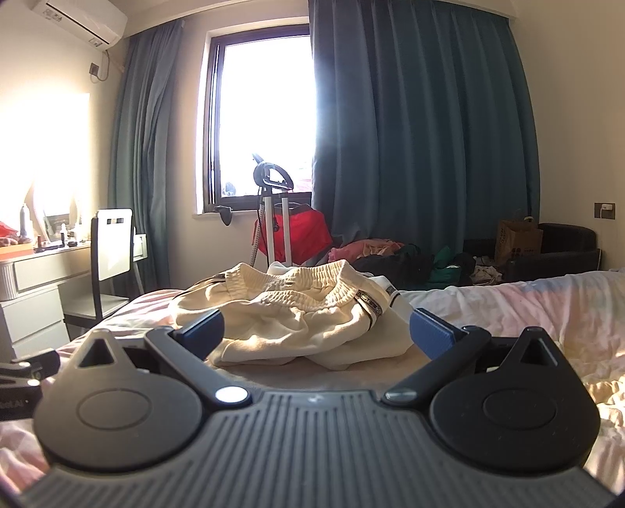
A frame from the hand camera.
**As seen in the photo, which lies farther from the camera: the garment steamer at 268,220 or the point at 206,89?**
the point at 206,89

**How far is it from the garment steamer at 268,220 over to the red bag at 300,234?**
approximately 0.24 meters

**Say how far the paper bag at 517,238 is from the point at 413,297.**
approximately 1.08 meters

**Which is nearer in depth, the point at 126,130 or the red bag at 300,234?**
the red bag at 300,234

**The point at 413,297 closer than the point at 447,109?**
yes

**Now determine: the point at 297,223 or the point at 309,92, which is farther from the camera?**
the point at 309,92

